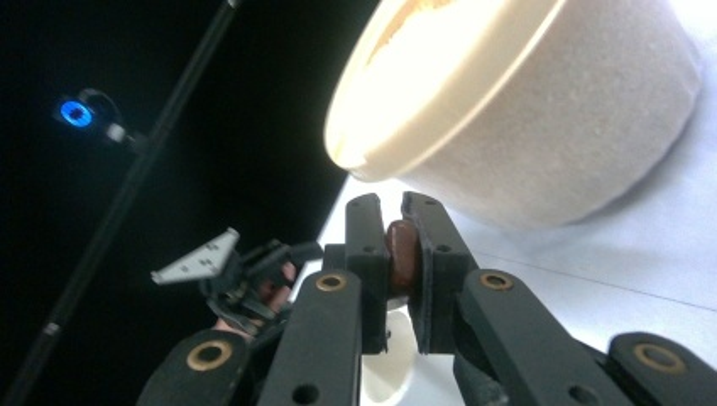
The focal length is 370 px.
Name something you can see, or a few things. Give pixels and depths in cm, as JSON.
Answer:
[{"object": "container", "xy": [541, 109], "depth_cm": 16.2}, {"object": "cup", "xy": [384, 369], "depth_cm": 25.3}, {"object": "brown spoon handle", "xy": [401, 254], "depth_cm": 8.9}]

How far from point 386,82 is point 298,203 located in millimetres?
1099

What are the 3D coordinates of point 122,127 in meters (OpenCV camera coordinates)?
(-0.690, -0.219, 1.071)

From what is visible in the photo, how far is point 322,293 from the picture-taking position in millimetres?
68

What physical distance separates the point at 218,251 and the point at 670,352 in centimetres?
38.6

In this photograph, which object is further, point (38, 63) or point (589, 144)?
point (38, 63)

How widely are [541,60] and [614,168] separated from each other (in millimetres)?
77

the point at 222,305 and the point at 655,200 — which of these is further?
the point at 222,305

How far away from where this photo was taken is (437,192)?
0.707 ft

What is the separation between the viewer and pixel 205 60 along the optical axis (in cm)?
114.8

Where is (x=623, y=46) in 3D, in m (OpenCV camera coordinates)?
(0.116, -0.068, 0.159)

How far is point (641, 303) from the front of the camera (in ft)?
0.607

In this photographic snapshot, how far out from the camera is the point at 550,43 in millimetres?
148

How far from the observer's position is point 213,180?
117.7 cm

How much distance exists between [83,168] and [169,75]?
1.197 feet

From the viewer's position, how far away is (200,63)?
1.144 meters

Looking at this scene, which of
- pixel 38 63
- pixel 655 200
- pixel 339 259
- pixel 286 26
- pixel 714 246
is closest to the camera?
pixel 339 259

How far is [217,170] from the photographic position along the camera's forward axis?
3.873 feet
